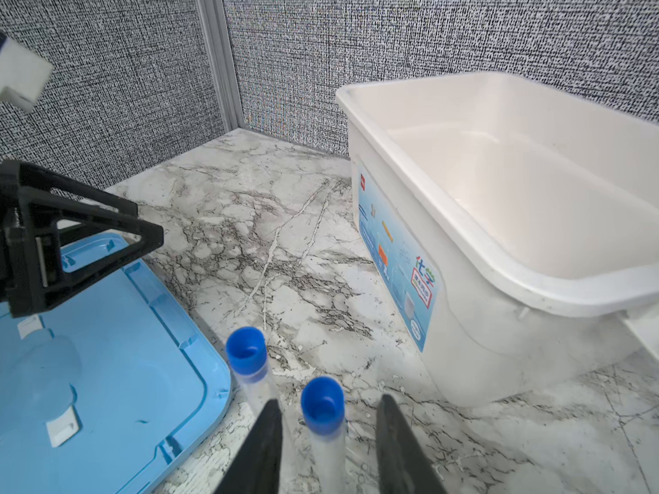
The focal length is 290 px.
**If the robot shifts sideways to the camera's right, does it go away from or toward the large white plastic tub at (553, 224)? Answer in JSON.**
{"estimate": "toward"}

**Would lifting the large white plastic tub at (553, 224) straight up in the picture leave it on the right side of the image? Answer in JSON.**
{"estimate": "yes"}

